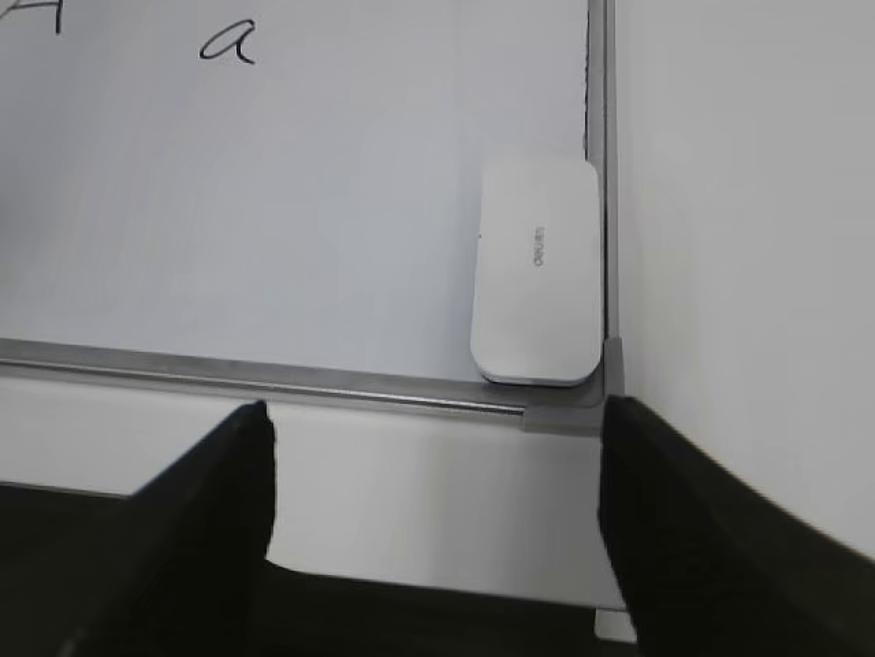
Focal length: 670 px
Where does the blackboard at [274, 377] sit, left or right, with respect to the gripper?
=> Confirmed: left.
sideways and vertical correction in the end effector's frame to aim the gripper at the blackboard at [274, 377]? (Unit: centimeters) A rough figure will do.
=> In the tool frame, pointing the fingers straight at the blackboard at [274, 377] calls for a shift of 8 centimeters left and 11 centimeters down.
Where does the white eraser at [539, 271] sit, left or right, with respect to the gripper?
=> Confirmed: right.
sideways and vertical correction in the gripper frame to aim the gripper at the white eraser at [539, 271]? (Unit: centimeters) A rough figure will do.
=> The gripper should go 6 centimeters right and 5 centimeters down.
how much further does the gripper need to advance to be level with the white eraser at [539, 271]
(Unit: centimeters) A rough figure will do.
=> Around 21 centimeters to go.
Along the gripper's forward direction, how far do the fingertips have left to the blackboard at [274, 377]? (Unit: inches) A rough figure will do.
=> 8 inches.
